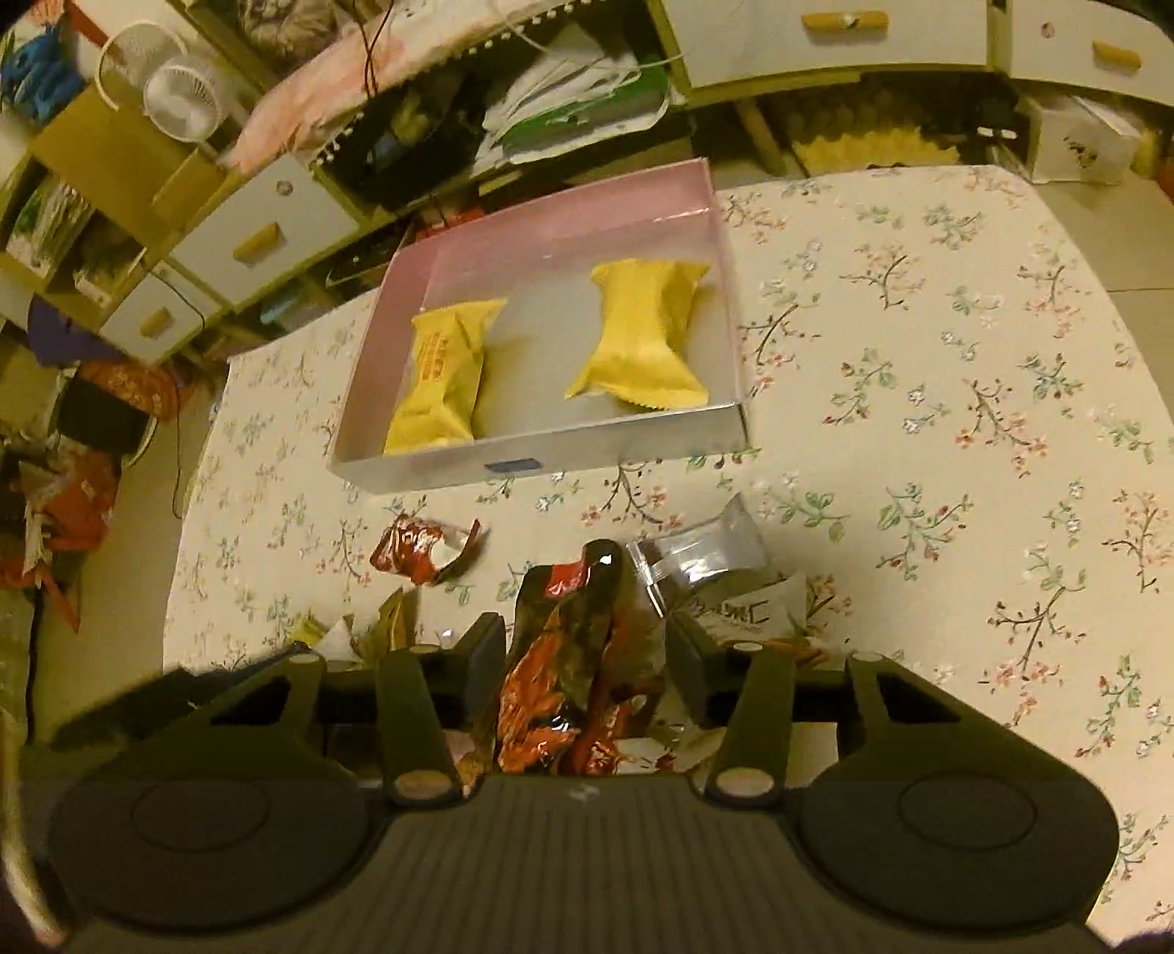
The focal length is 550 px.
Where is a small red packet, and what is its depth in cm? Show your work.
Position in the image: (417, 548)
Edges: (421, 584), (427, 519)
Size in the image = √((427 − 421)² + (584 − 519)²) = 65 px
True size ≈ 3.6 cm
Depth = focal length × true size / size in the image = 550 × 3.6 / 65 = 30.5 cm
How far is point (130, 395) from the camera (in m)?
1.141
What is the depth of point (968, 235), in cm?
25.8
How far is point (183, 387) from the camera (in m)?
1.172
